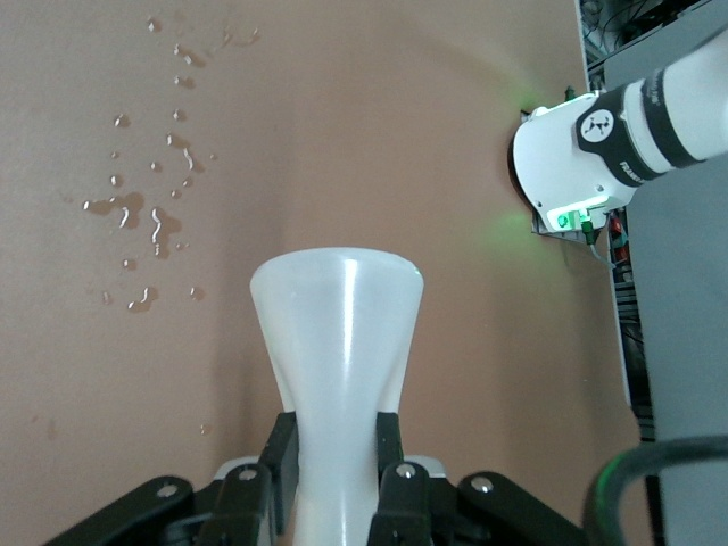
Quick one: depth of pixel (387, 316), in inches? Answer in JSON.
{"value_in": 5.5}
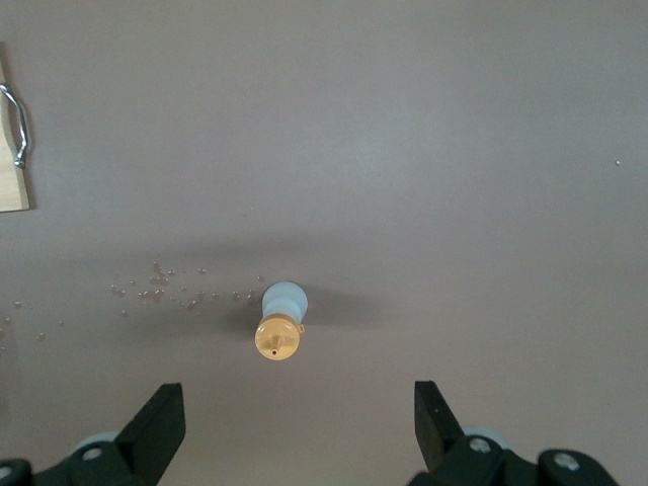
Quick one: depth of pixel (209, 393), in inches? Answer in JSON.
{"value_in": 25.2}
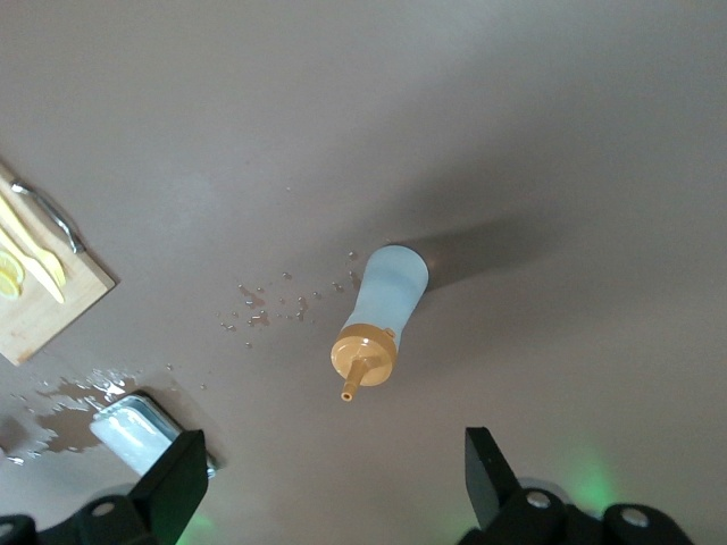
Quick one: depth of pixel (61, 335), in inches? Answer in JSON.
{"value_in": 28.2}
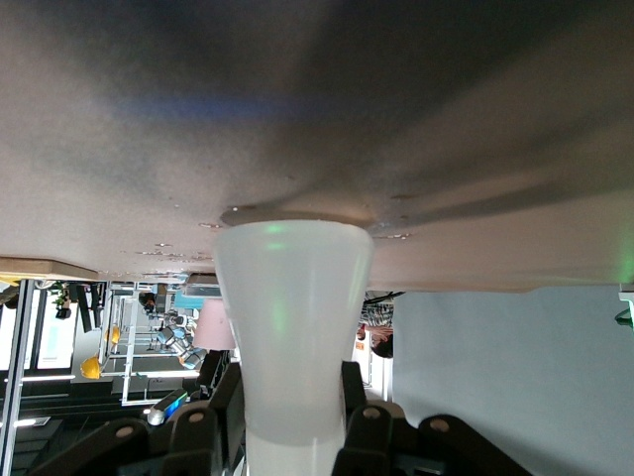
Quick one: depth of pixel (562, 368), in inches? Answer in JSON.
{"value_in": 51.8}
